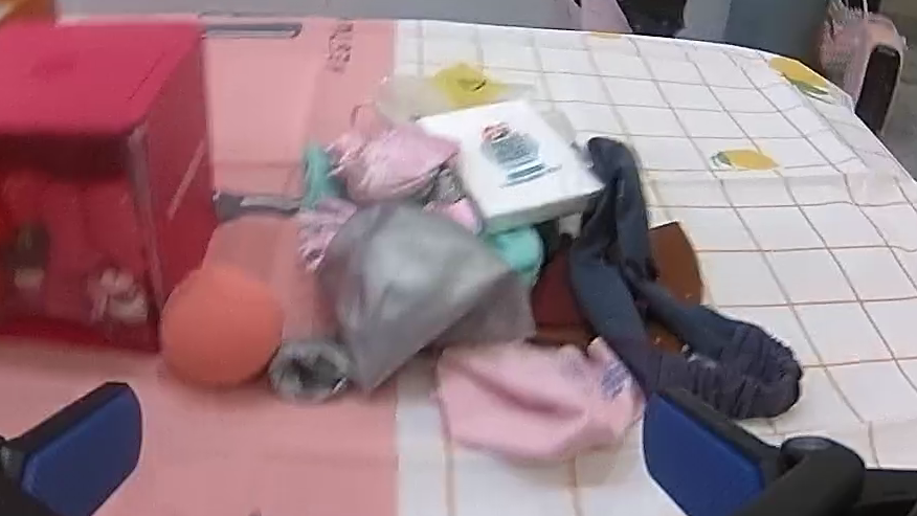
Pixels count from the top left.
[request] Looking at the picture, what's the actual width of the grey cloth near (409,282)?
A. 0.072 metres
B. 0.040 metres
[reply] A
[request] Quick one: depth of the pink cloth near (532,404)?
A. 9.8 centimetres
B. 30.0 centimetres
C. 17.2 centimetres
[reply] B
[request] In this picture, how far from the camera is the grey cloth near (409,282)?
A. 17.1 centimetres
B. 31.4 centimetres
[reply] B
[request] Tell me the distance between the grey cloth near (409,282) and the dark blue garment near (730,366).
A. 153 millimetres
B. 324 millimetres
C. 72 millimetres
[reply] A
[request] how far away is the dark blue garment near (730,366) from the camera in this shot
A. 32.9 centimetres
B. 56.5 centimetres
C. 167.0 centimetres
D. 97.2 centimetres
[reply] A
